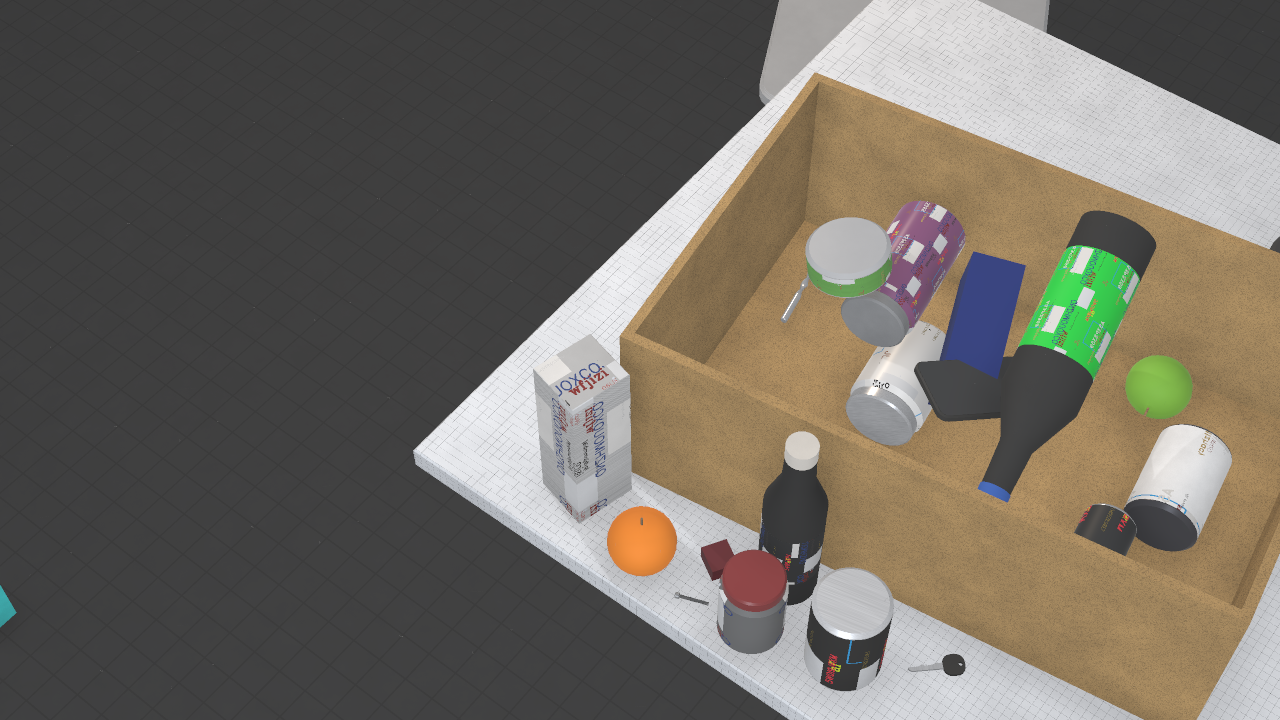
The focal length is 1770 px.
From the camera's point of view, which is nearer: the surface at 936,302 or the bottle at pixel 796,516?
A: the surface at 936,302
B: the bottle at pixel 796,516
B
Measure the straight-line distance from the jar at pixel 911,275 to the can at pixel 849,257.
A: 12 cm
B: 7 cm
B
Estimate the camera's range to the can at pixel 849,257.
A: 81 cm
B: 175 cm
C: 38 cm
B
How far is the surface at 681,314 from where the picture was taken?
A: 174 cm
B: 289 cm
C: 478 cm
A
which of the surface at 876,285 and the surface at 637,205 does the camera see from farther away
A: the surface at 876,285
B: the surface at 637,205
B
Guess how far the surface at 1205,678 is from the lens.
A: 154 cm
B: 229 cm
A
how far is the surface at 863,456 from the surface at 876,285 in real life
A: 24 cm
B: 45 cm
A
